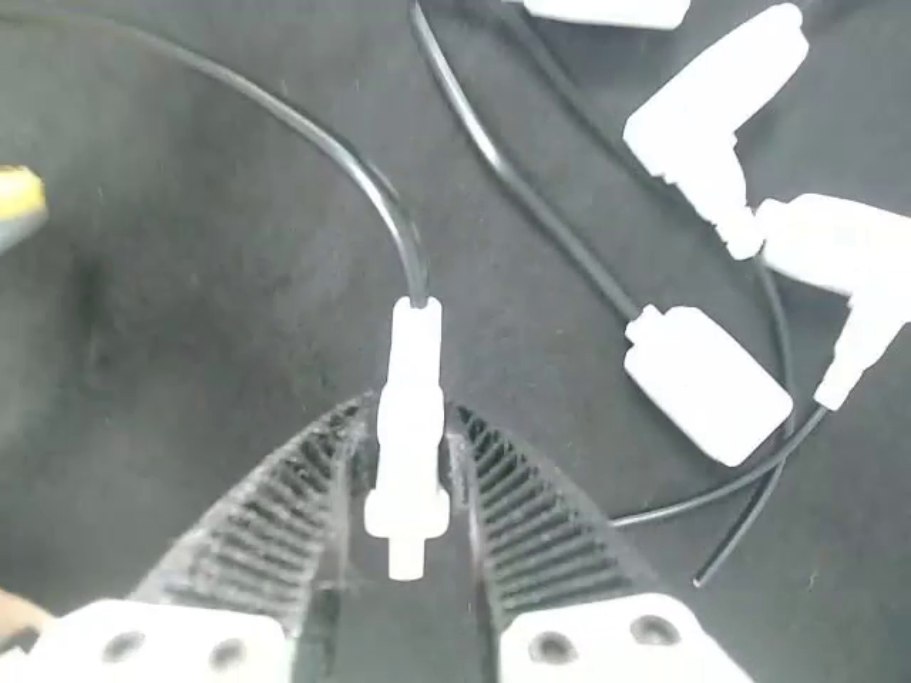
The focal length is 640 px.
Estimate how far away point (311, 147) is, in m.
0.226
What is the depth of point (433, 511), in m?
0.124
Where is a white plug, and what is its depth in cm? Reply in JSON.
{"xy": [410, 414], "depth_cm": 11.9}
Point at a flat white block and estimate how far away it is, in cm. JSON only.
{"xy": [706, 382], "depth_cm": 20.7}
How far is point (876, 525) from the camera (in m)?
0.231
